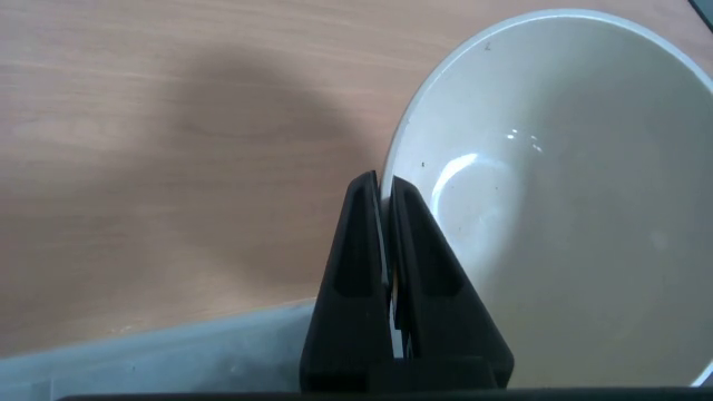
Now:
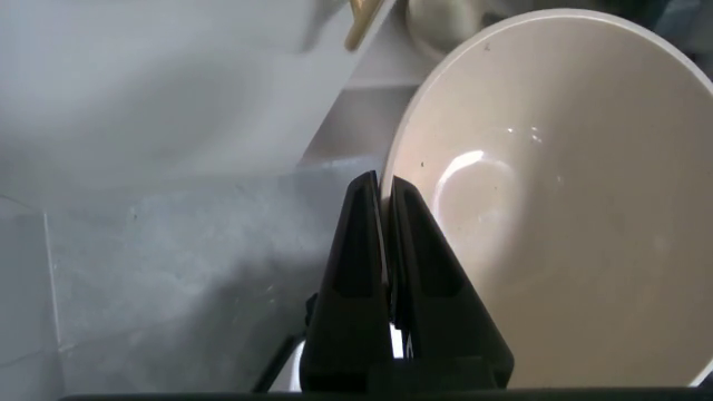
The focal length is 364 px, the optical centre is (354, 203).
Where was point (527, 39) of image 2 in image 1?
moved
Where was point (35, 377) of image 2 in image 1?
out of view
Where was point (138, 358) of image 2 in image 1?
out of view
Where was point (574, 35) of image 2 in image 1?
moved
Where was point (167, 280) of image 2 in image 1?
out of view
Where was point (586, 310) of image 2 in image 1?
out of view
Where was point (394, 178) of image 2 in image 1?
on the gripper
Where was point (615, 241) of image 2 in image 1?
out of view
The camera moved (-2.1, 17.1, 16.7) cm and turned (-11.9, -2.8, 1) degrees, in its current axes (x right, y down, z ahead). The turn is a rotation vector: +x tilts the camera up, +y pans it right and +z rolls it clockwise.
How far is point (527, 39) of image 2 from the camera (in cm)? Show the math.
In image 1: it moved, so can't triangulate
Depth ≈ 12.9 cm
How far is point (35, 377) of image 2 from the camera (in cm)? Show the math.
In image 1: out of view, so can't triangulate
Depth ≈ 52.1 cm
